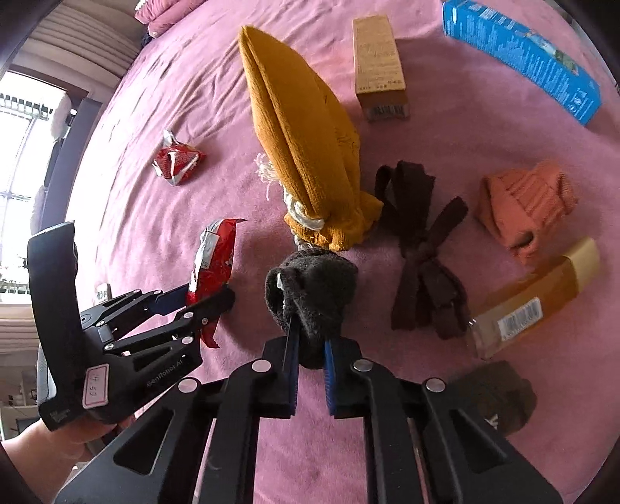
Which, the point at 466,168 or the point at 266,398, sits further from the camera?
the point at 466,168

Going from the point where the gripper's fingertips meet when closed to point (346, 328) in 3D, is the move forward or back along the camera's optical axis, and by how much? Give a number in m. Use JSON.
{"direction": "forward", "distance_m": 0.025}

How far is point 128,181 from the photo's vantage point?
1.087 ft

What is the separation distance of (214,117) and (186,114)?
0.083m

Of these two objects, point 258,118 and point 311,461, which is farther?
point 311,461

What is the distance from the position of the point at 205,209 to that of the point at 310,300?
0.170 meters

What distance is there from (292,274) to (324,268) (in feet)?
0.056

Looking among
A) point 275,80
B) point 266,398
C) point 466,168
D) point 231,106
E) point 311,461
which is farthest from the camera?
point 231,106

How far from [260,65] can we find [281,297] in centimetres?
12.3

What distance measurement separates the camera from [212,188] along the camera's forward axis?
0.225m

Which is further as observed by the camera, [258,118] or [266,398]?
[258,118]

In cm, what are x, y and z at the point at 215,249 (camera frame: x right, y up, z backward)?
(-7.1, 0.9, -17.2)

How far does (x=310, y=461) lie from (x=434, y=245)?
19.9 centimetres

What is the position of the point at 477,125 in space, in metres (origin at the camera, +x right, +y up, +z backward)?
(0.129, 0.103, -0.125)

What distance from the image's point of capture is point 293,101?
96 millimetres

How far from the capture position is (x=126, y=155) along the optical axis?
36.4cm

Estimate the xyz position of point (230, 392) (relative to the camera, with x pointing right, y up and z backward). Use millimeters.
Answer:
(-24, -42, -64)

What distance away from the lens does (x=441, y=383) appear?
0.208 feet

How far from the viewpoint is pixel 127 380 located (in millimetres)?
82

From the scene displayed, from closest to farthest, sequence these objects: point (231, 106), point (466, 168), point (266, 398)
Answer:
point (266, 398) < point (466, 168) < point (231, 106)

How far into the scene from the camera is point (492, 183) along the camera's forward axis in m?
0.103

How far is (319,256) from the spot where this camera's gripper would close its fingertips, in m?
0.039

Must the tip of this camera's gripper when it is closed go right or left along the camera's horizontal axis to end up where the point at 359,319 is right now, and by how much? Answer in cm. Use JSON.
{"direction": "right", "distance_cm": 3.2}

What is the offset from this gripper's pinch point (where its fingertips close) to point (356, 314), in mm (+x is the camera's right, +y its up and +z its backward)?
(31, 1, -23)

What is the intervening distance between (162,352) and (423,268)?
0.157m

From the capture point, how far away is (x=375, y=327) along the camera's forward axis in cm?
14.7

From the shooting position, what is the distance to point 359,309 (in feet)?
0.499
